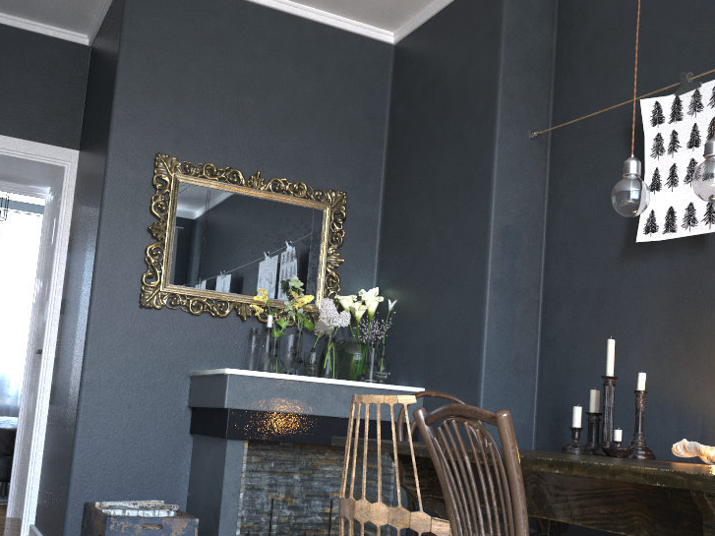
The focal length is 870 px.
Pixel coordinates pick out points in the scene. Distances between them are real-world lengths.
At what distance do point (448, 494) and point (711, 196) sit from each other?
1.13 metres

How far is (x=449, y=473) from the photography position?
5.79 feet

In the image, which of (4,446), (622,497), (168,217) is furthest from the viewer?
(4,446)

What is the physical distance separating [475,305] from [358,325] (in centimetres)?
80

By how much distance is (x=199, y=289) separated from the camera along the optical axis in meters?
4.37

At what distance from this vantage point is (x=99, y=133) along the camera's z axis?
15.1 feet

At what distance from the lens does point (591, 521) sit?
2.01 metres

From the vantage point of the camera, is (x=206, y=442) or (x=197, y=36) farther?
(x=197, y=36)

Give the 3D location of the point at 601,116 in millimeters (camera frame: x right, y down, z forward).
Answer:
(1053, -652, 3783)

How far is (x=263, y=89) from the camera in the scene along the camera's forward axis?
469cm

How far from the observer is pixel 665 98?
10.8 feet

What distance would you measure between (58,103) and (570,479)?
4259 millimetres

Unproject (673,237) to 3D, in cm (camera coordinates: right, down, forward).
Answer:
(115, -11, 315)

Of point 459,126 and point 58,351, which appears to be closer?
point 459,126

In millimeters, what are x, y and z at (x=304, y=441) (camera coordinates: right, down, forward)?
(-240, 783, 3911)

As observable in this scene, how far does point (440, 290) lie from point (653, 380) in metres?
1.23

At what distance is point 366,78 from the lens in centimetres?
498

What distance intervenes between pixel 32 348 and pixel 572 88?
3969 millimetres

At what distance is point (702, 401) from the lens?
3025 mm

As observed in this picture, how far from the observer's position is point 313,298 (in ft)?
14.7

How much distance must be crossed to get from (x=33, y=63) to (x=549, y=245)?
329 cm

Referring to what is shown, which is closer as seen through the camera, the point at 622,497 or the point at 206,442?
the point at 622,497

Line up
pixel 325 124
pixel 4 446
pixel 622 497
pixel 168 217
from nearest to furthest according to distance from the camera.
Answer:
pixel 622 497 < pixel 168 217 < pixel 325 124 < pixel 4 446
